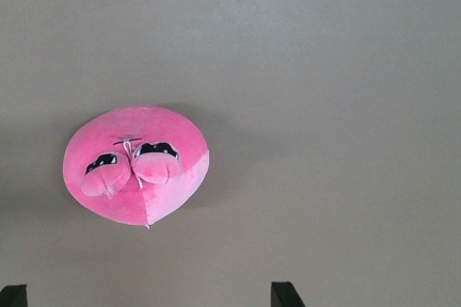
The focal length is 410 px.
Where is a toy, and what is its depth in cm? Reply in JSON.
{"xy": [138, 165], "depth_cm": 43.3}
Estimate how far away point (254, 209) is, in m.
0.628
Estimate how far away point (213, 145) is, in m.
0.610
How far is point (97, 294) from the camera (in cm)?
66.0
